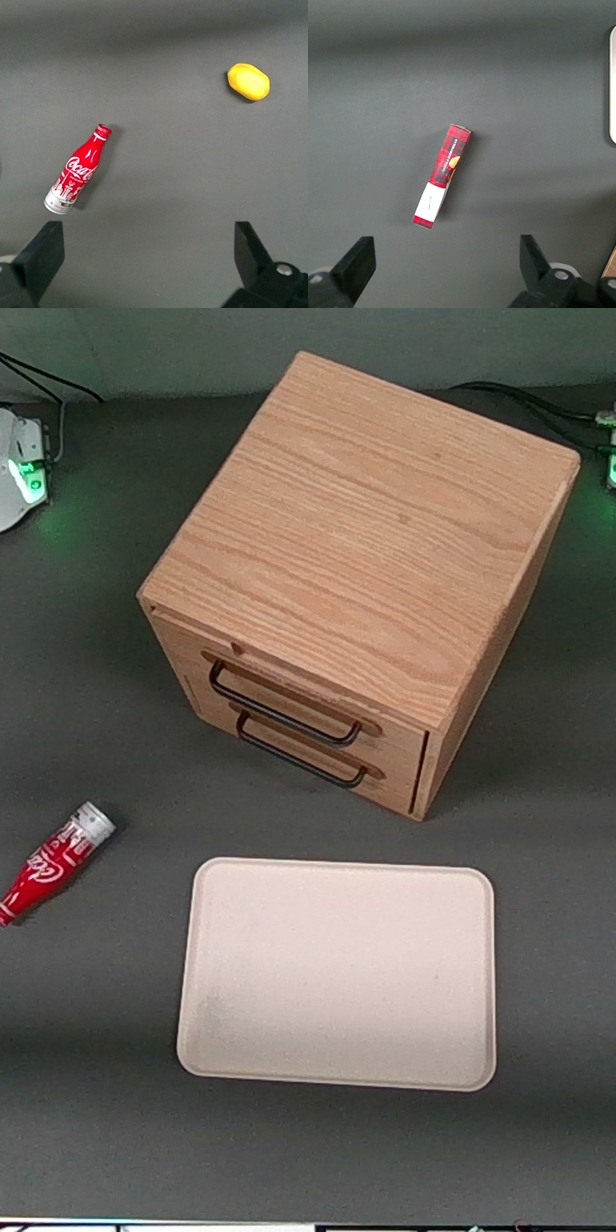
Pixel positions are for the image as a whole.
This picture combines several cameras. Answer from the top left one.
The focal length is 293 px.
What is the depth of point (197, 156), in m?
0.578
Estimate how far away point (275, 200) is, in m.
0.582
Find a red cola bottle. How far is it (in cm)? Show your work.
Position in the image: (79, 170)
Edge pixels: (52, 211), (107, 126)
Span in the image = sqrt((107 - 52)^2 + (211 - 126)^2) = 101 px
Physical span ≈ 19.5 cm
Distance from the camera = focal length * physical span / span in the image = 293 * 19.5 / 101 = 56.6 cm
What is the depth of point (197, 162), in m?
0.579
